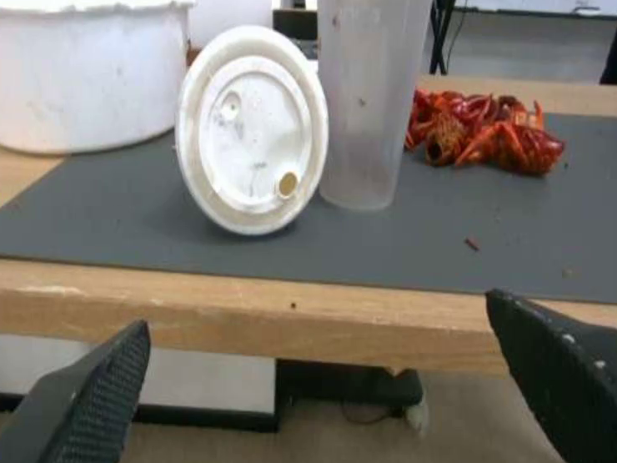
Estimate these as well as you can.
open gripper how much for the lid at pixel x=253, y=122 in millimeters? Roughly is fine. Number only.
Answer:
86
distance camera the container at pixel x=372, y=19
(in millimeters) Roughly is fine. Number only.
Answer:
232
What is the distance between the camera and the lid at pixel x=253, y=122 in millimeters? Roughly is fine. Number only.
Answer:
224
